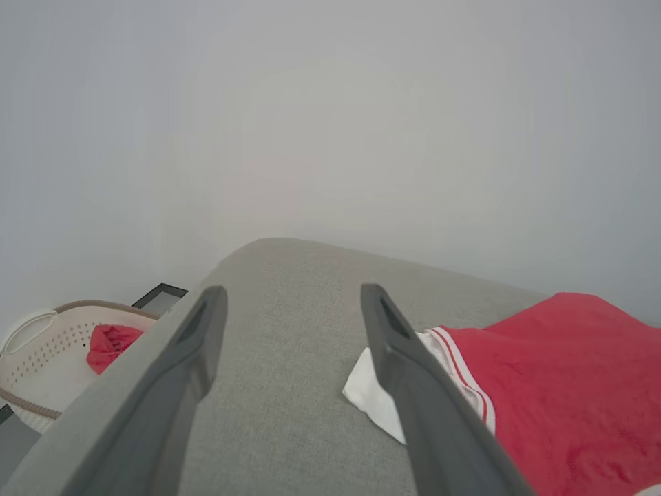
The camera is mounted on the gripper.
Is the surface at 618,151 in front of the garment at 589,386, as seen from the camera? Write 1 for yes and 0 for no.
0
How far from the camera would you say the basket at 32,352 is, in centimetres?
57.4 cm
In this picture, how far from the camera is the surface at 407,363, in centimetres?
7.6 cm
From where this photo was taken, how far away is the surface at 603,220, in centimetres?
63.0 cm
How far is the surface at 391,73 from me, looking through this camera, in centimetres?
60.2 cm
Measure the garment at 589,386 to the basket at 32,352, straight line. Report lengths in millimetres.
843 mm
